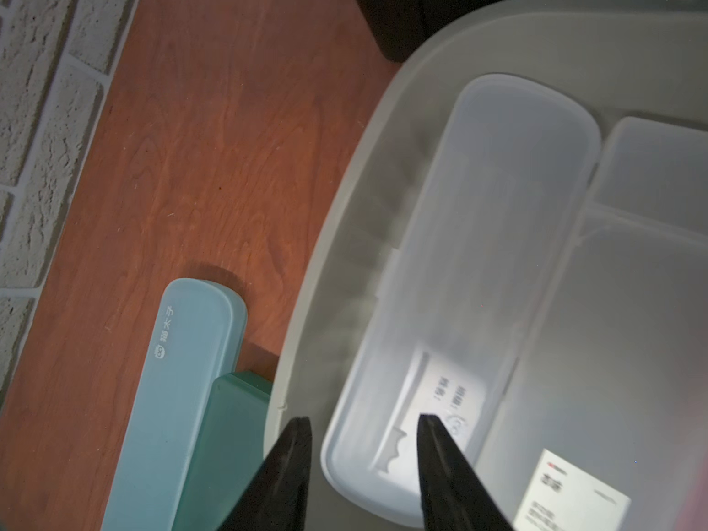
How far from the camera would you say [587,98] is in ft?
0.455

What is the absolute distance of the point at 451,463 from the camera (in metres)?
0.076

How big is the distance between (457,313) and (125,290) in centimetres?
29.2

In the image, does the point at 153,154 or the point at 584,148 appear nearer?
the point at 584,148

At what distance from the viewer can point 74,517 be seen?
0.280 m

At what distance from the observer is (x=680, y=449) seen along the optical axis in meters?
0.121

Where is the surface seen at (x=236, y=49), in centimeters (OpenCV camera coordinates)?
(-10.1, -17.5, 27.1)

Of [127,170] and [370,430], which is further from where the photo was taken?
[127,170]

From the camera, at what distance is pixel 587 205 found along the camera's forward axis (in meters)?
0.137

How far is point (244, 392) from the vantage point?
20.7cm

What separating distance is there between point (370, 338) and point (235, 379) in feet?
0.362

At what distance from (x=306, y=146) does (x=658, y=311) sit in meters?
0.222

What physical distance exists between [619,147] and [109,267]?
15.42 inches

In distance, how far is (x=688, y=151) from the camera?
0.127m

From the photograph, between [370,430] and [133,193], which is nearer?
[370,430]

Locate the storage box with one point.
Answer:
[336,239]

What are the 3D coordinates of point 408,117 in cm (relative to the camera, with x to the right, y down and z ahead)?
(2.7, -6.9, 15.2)

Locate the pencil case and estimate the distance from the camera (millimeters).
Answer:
(489,239), 152 millimeters

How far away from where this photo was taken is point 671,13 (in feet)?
0.332
